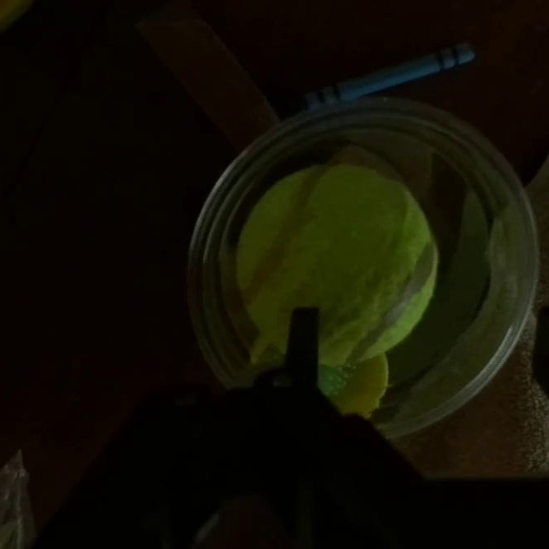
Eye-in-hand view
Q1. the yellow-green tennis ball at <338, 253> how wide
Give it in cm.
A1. Approx. 5.7 cm

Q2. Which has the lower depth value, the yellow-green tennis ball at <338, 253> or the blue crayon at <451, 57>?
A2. The yellow-green tennis ball

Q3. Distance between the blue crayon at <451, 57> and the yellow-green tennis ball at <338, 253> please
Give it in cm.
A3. Approx. 13.2 cm

